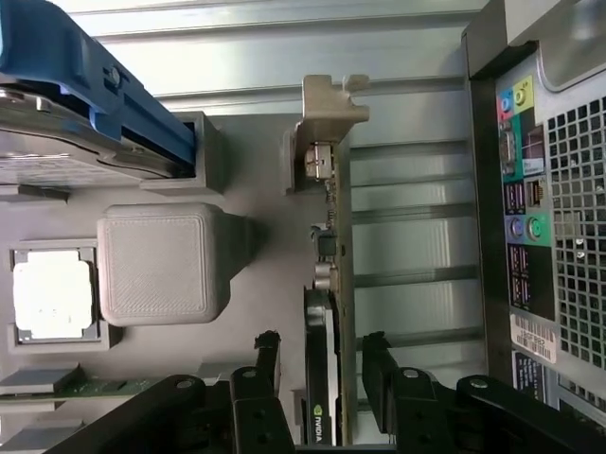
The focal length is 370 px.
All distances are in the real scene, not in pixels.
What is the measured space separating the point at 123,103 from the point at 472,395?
126mm

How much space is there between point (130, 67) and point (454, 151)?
8.19 inches

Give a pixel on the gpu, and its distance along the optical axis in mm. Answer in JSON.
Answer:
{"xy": [324, 323], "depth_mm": 153}

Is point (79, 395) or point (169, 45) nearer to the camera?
point (79, 395)

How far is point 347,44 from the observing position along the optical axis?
0.23 metres

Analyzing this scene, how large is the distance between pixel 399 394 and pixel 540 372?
176 mm

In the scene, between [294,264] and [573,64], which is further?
[294,264]

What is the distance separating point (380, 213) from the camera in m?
0.23

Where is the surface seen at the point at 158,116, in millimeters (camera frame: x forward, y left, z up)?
(138, 53, 43)

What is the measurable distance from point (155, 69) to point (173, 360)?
7.07 inches

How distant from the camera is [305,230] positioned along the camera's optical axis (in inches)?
8.93

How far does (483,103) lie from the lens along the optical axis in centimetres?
21.3

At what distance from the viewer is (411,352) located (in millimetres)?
235

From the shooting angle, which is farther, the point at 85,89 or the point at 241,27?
the point at 241,27

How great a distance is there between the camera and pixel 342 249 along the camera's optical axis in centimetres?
14.9

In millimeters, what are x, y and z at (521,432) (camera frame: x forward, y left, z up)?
(83, -50, -45)

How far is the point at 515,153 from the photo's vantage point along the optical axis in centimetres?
20.0

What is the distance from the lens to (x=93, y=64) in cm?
8.9
